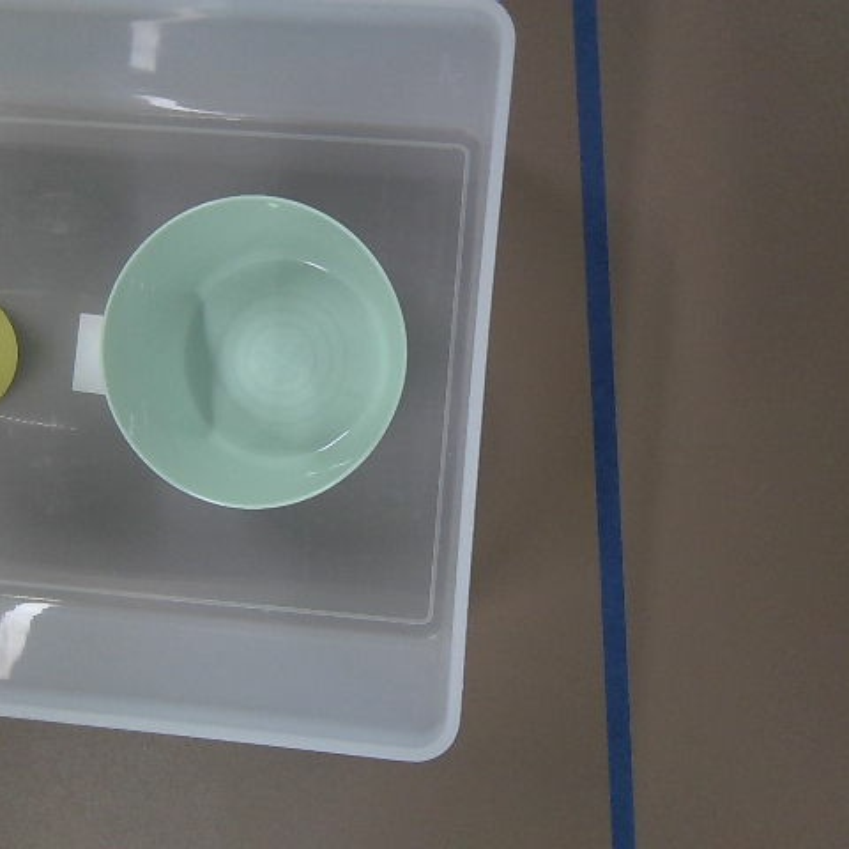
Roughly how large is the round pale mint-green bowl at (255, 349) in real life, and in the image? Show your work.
Physical size: about 12.0 cm
Edges: (254, 197), (254, 508)
Size in pixels = 508 - 197 = 311 px
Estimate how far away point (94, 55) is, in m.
0.32
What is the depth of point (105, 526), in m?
0.37
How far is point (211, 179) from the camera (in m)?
0.36
